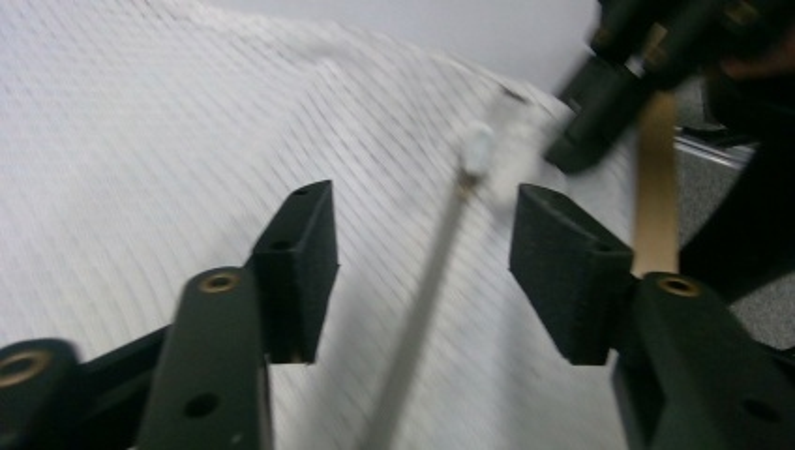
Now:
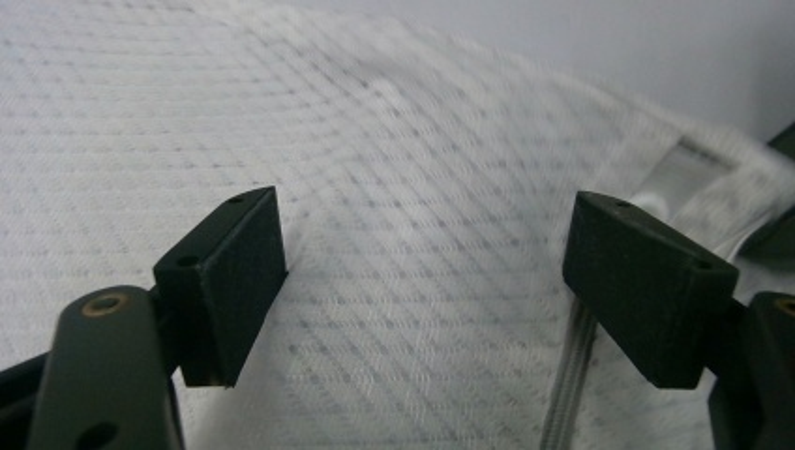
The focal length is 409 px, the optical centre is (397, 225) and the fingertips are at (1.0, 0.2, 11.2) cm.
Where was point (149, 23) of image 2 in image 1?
[158, 28]
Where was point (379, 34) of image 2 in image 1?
[324, 31]
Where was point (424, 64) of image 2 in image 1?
[353, 47]
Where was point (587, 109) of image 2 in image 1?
[451, 74]
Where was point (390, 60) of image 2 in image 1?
[331, 46]
